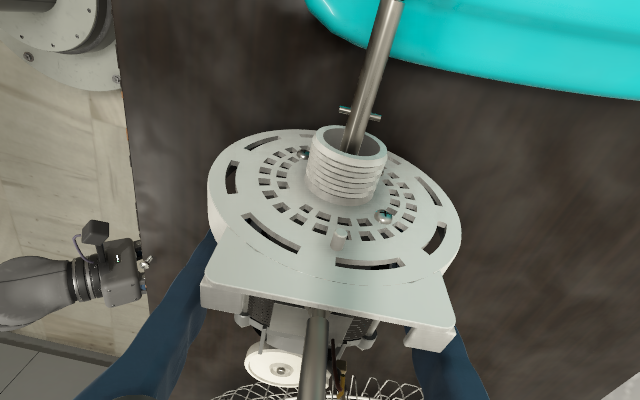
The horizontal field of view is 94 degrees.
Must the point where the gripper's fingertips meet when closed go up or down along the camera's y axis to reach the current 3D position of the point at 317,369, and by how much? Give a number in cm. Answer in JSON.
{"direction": "down", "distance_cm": 2.8}

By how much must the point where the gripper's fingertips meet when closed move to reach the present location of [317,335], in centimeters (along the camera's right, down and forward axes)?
(-0.1, 2.2, -7.8)

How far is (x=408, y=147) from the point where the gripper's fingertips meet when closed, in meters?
0.08

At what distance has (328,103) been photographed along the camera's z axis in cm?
17.1

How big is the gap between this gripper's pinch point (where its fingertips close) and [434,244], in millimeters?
92

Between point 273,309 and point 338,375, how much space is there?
37 millimetres

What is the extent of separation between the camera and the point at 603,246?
0.21 metres

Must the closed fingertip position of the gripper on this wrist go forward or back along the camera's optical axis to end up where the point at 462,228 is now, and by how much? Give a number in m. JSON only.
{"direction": "forward", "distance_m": 0.032}

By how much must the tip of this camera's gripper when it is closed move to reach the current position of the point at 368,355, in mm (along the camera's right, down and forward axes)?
(47, 127, 113)

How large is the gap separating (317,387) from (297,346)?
6.7 cm

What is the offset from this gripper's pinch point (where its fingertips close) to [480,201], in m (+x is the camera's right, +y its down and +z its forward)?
(0.105, -0.021, 0.021)

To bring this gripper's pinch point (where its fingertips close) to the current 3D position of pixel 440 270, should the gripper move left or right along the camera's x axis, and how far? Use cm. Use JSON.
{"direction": "right", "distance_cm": 4.1}

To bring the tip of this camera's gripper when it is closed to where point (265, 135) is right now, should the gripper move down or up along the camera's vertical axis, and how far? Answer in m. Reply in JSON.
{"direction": "up", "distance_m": 0.055}

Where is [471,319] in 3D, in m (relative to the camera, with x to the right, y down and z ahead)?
(0.128, 0.101, 0.253)

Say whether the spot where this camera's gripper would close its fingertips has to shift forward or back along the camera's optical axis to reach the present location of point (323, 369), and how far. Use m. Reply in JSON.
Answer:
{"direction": "back", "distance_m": 0.086}

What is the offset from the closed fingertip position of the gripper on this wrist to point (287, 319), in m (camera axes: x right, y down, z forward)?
(-0.014, 0.030, -0.045)

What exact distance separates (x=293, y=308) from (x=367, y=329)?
1.58 inches

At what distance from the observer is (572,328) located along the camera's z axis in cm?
25.0

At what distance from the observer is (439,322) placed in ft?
0.28

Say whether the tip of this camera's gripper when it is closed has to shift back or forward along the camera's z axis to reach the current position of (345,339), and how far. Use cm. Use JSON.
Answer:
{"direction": "back", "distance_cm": 3.5}
